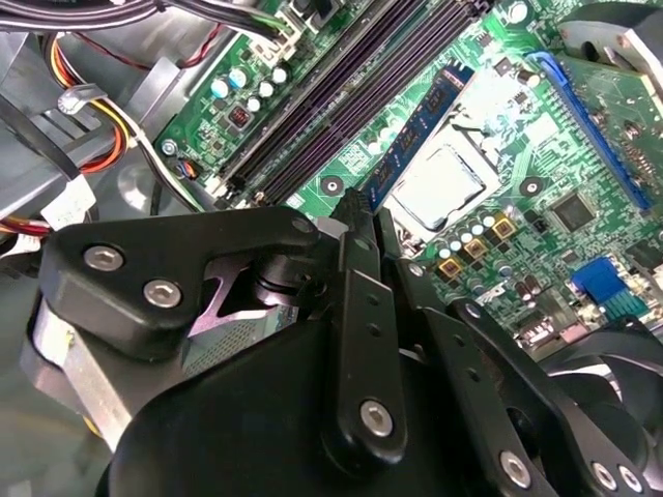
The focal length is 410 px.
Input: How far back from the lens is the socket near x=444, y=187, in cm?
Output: 21.4cm
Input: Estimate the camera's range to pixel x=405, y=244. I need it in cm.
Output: 23.4cm
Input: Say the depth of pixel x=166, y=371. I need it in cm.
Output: 7.5cm
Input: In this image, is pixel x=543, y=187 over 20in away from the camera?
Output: no
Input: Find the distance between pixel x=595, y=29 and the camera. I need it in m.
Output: 0.136m
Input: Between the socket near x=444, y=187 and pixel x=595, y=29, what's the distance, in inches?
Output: 3.7in
